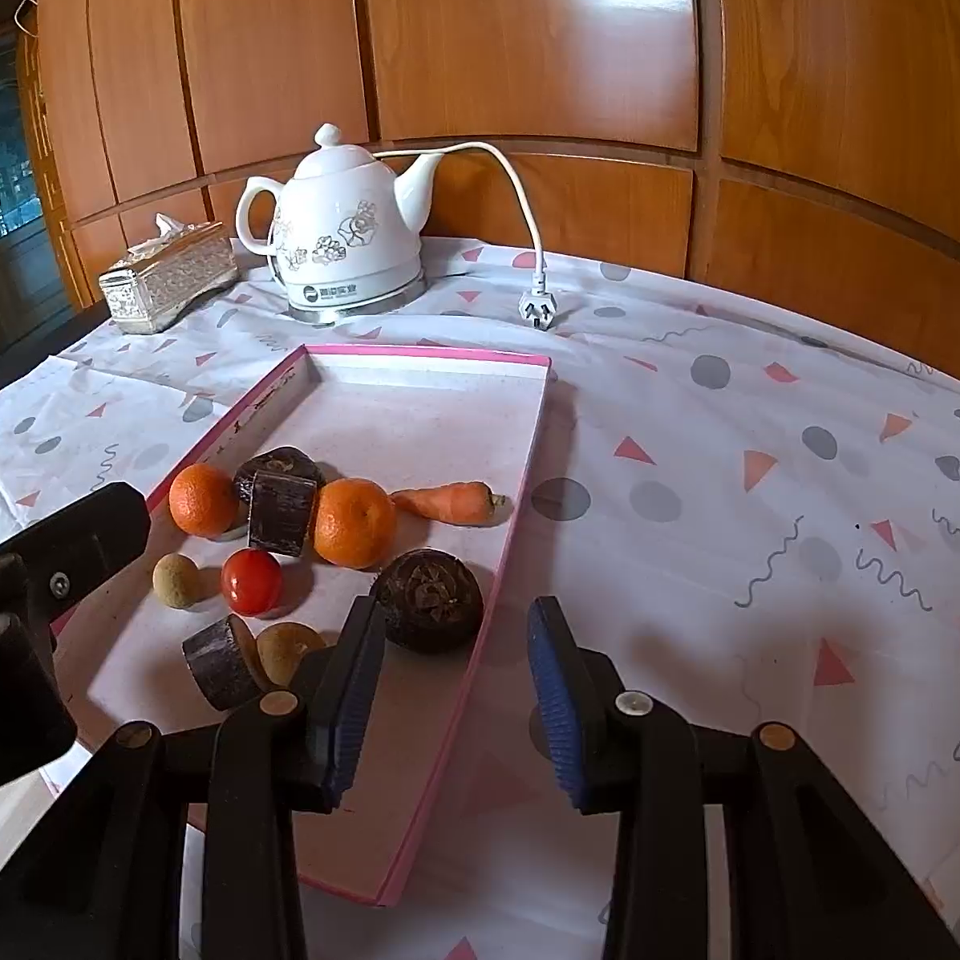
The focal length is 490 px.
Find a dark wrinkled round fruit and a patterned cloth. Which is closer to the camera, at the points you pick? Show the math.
Dark wrinkled round fruit: at (428, 600), depth ≈ 18.0 cm
Patterned cloth: at (787, 528), depth ≈ 23.0 cm
Compare the depths: 18.0 < 23.0
Closer to the camera: dark wrinkled round fruit
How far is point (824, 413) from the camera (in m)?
0.290
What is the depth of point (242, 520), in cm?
24.8
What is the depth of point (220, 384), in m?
0.380
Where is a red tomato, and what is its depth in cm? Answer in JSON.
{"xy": [253, 580], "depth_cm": 19.6}
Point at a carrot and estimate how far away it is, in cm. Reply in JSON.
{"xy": [449, 501], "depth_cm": 23.1}
